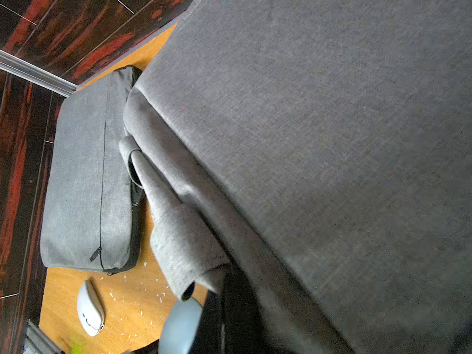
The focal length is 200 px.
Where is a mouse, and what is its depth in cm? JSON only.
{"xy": [90, 310], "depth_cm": 41.2}
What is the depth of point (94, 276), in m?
0.456
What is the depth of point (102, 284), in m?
0.435
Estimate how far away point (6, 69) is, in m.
0.608
